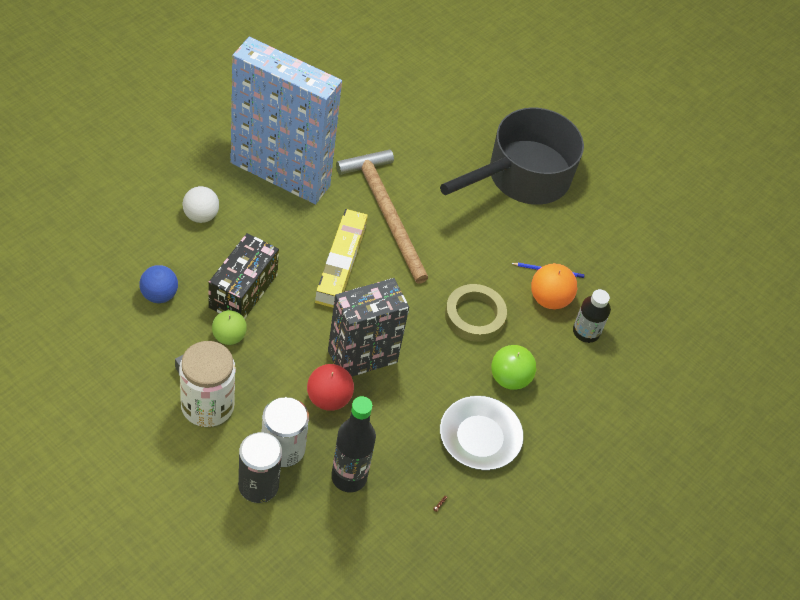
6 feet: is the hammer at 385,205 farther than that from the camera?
Yes.
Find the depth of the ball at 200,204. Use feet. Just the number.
7.8
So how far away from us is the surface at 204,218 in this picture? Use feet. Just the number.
7.9
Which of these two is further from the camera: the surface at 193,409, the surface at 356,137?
surface at 356,137
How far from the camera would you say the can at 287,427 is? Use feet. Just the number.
6.8
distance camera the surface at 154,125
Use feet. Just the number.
8.4
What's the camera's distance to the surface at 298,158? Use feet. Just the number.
7.9
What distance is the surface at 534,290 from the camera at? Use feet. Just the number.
7.8
